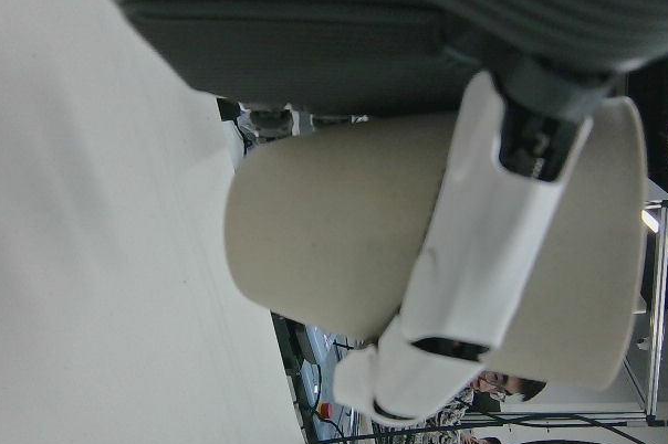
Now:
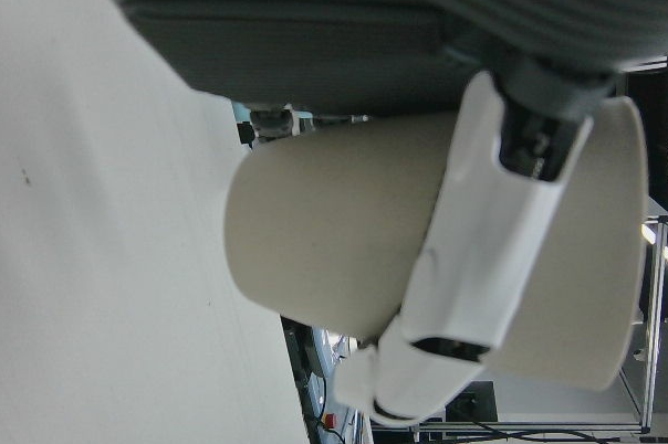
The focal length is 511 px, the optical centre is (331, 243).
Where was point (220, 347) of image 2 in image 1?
[198, 328]
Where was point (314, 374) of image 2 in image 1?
[307, 362]
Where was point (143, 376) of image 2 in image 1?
[105, 356]
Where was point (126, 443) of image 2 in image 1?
[85, 429]
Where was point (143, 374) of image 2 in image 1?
[105, 355]
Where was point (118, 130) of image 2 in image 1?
[72, 86]
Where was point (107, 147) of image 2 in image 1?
[59, 103]
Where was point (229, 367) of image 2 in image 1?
[209, 350]
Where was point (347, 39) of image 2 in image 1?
on the gripper
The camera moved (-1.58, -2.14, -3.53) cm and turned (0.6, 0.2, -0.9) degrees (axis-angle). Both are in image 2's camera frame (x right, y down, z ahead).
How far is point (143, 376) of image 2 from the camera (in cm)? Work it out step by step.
Match in image 1: (105, 356)
Lens distortion: small
Corrected for the turn = (105, 356) rotated by (-0.6, -0.2, 0.9) degrees = (101, 358)
Disparity in x = 101 - 143 = -42 px
Pixels from centre = 101 - 331 = -230 px
Depth = (focal length * move right - pixels from centre * move ahead) / disparity = (511 * (-1.58) - (-230) * (-3.53)) / (-42) = (-807.38 - 811.9) / (-42) = -1619.28 / (-42) = 38.6 cm
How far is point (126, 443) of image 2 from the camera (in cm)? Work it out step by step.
Match in image 1: (85, 429)
Lens distortion: small
Corrected for the turn = (85, 429) rotated by (-0.6, -0.2, 0.9) degrees = (79, 431)
Disparity in x = 79 - 126 = -47 px
Pixels from centre = 79 - 331 = -252 px
Depth = (focal length * move right - pixels from centre * move ahead) / disparity = (511 * (-1.58) - (-252) * (-3.53)) / (-47) = (-807.38 - 889.56) / (-47) = -1696.94 / (-47) = 36.1 cm
